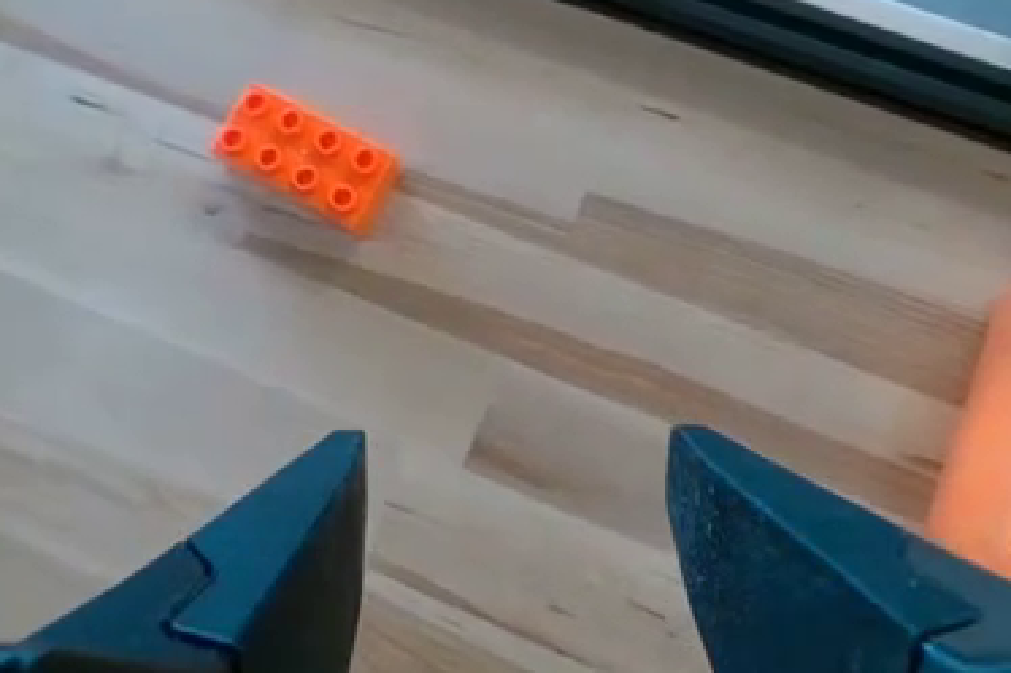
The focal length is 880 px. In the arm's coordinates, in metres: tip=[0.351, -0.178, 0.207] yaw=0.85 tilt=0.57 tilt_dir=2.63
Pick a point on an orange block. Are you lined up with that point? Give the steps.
Orange block: pixel (285, 147)
Where the gripper would land: (552, 477)
Gap right in the picture ≈ -0.096 m
Gap up in the picture ≈ 0.121 m
Picture right, in the arm's axes = (cos(yaw), sin(yaw)) = (cos(0.85), sin(0.85)) = (0.660, 0.751)
Picture up, in the arm's axes = (-sin(yaw), cos(yaw)) = (-0.751, 0.660)
Move = gap right × picture right + gap up × picture up = -0.096 × (0.660, 0.751) + 0.121 × (-0.751, 0.660) = (-0.154, 0.008) m
Target = tip + move = (0.351, -0.178) + (-0.154, 0.008) = (0.197, -0.170) m
Length of the move = √((-0.154)² + 0.008²) = 0.154 m
Lined up (within 0.02 m)? 0.154 ≥ 0.02, so no
